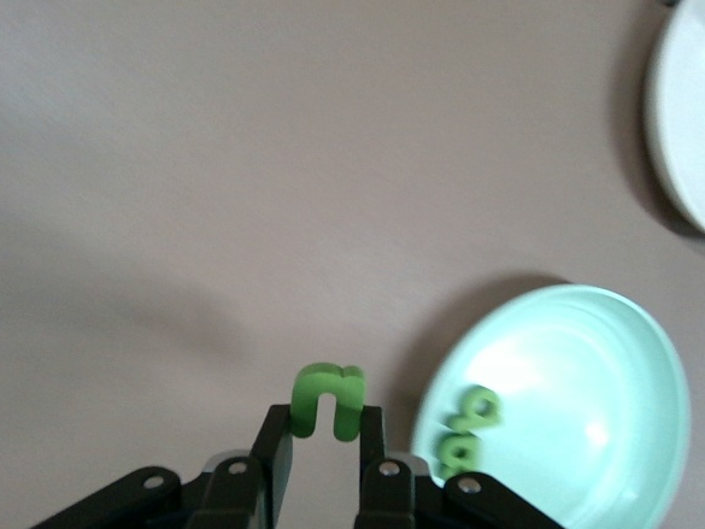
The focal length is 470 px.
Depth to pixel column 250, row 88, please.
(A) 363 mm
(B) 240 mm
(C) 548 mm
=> B
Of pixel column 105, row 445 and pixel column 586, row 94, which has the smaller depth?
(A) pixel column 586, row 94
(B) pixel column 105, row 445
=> B
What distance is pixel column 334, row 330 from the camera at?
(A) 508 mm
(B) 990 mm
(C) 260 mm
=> C
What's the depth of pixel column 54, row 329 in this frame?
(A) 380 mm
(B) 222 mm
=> B
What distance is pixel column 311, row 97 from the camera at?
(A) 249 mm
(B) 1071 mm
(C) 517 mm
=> A
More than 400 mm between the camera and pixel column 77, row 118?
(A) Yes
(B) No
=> B
